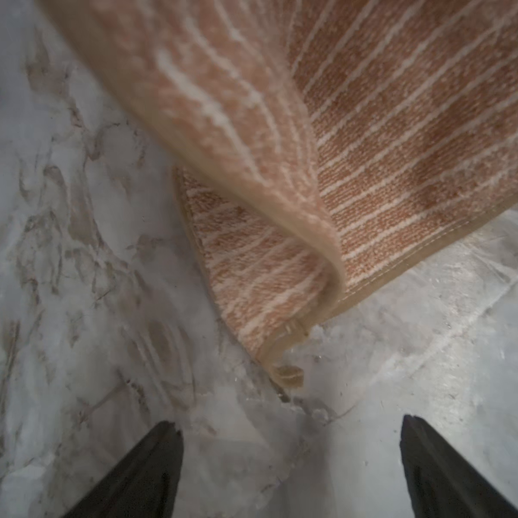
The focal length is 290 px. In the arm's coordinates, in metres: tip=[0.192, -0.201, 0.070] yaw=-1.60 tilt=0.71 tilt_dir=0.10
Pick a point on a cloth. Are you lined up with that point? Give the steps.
Cloth: pixel (358, 126)
Going straight down, the gripper lands at: (305, 398)
Offset right in the image ≈ 0.030 m
Offset up in the image ≈ 0.115 m
Image right, in the arm's axes = (cos(yaw), sin(yaw)) = (cos(-1.60), sin(-1.60)) = (-0.029, -1.000)
Image up, in the arm's axes = (-sin(yaw), cos(yaw)) = (1.000, -0.029)
Move = offset right × image right + offset up × image up = 0.030 × (-0.029, -1.000) + 0.115 × (1.000, -0.029) = (0.114, -0.033) m
New position = tip + move = (0.192, -0.201) + (0.114, -0.033) = (0.306, -0.234) m
Length of the move = √(0.114² + (-0.033)²) = 0.119 m
Lined up (within 0.02 m)? 0.119 ≥ 0.02, so no
